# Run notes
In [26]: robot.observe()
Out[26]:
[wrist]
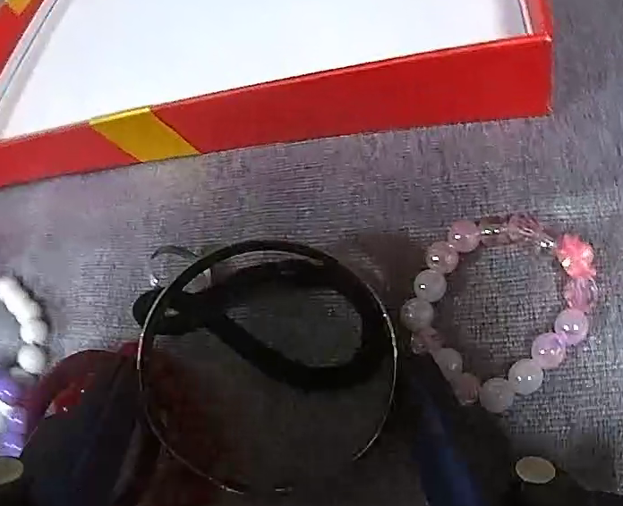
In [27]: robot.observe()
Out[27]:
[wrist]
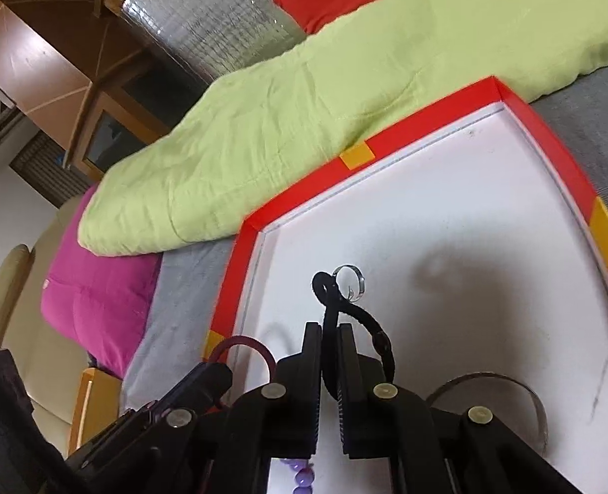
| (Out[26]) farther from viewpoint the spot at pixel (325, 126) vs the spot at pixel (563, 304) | the spot at pixel (325, 126) |
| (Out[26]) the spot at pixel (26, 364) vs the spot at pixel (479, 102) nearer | the spot at pixel (479, 102) |
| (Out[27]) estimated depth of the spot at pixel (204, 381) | 145 millimeters |
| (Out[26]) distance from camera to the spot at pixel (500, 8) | 161 millimeters |
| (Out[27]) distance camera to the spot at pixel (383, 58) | 216 millimeters |
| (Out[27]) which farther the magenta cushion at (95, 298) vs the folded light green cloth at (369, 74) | the magenta cushion |
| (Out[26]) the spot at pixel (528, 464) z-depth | 80 millimeters |
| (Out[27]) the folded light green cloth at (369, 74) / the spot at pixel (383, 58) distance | 20 millimeters |
